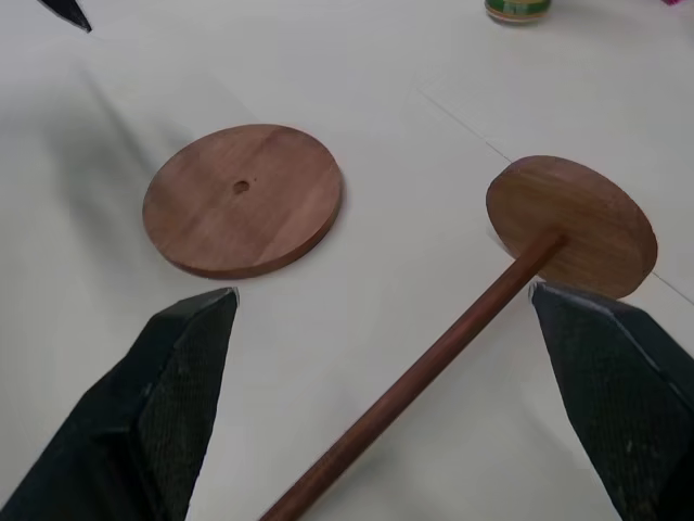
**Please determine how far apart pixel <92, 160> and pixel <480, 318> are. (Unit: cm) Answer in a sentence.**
I get 31.6 cm.

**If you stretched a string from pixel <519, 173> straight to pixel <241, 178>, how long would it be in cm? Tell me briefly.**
Roughly 18.2 cm.

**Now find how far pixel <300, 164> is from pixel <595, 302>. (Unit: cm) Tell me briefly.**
24.9 cm

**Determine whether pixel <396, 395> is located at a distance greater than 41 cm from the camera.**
No.

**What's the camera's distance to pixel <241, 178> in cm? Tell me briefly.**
Approximately 30.0 cm.

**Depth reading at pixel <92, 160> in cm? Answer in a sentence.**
I'd estimate 33.6 cm.

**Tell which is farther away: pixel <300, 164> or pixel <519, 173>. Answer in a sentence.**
That would be pixel <300, 164>.

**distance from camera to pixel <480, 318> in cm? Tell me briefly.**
Maybe 19.2 cm.

